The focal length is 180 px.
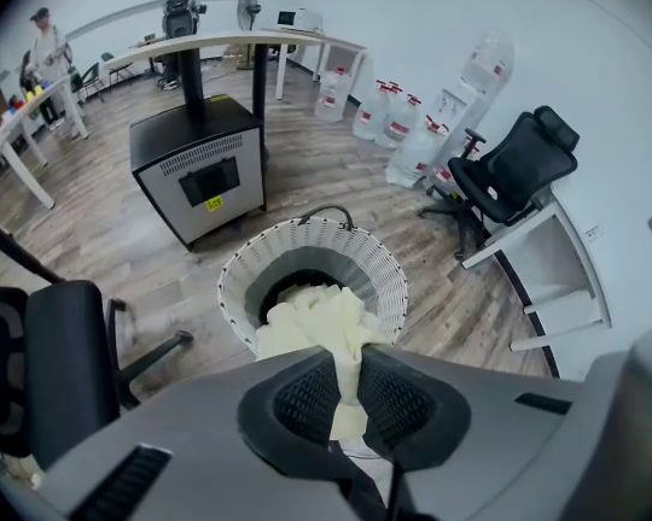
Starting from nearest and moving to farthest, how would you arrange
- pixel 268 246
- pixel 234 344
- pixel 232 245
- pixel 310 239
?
pixel 268 246 < pixel 310 239 < pixel 234 344 < pixel 232 245

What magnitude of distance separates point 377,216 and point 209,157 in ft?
3.36

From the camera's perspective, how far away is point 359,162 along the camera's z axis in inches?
57.04

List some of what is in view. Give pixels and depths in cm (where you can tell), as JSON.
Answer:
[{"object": "cloth", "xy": [313, 322]}, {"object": "basket", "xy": [377, 267], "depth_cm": 60.1}, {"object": "black cabinet", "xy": [203, 173], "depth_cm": 56.3}]

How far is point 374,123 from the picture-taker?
1.52 meters

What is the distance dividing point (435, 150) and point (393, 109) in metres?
0.76

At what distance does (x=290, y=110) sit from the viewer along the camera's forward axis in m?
1.67

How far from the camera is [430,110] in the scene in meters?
1.12

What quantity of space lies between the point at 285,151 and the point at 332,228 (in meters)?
1.14

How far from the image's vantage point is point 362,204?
1228 millimetres

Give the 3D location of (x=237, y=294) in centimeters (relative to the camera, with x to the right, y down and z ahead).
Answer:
(-24.4, 9.5, 47.6)

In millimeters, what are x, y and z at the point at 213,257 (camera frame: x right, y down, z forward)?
(-589, -12, 880)

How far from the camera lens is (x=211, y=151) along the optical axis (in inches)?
20.36

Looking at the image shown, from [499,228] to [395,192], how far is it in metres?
1.01

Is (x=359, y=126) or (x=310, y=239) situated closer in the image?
(x=310, y=239)

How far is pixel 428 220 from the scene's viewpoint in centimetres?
130.3

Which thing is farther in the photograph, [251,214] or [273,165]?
[273,165]

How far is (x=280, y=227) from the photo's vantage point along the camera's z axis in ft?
1.62
